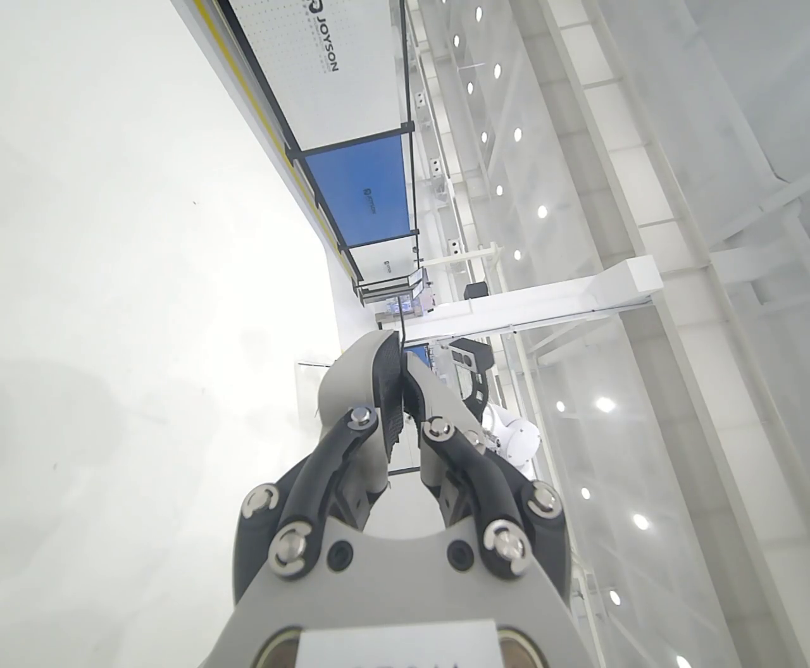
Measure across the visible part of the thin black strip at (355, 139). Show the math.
Actual span ≈ 99.9 cm
Edges: (290, 156), (414, 125)
Span in pixels = √((414 - 290)² + (156 - 125)²) = 128 px
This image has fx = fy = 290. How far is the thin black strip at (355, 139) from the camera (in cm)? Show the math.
Distance from the camera = focal length × actual span / span in pixels = 290 × 99.9 / 128 = 226.3 cm
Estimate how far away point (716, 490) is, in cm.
256.9
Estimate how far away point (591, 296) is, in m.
3.309
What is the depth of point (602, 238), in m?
3.539
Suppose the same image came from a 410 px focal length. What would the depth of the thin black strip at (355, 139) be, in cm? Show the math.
Distance from the camera = focal length × actual span / span in pixels = 410 × 99.9 / 128 = 320.0 cm
